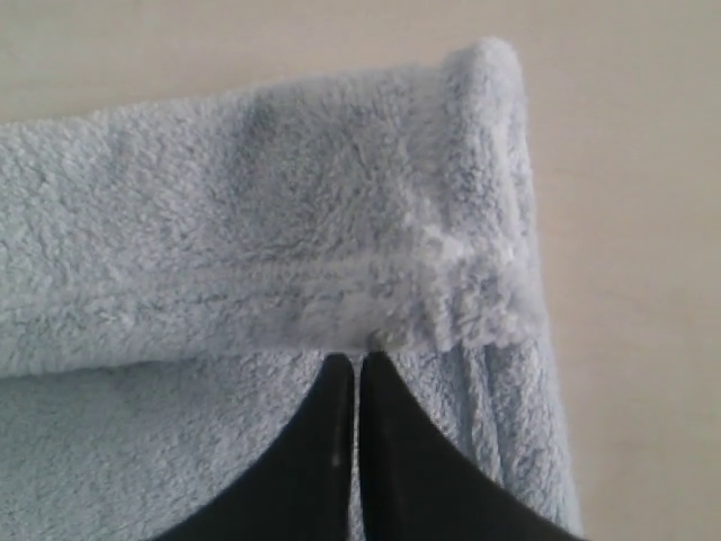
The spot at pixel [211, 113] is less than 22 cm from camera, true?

Yes.

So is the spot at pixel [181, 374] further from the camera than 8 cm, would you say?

Yes.

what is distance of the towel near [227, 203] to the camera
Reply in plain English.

The distance from the camera to the towel near [227, 203] is 14.3 cm.

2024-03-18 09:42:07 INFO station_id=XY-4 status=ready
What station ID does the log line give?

XY-4

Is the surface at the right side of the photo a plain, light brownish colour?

Yes, it is.

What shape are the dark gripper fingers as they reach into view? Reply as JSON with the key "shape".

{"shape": "tapered, narrowing to a point"}

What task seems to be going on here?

The gripper seems to be folding or unfolding a piece of cloth.

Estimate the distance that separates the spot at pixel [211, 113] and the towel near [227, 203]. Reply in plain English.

The direct distance between the spot at pixel [211, 113] and the towel near [227, 203] works out to 2.4 cm.

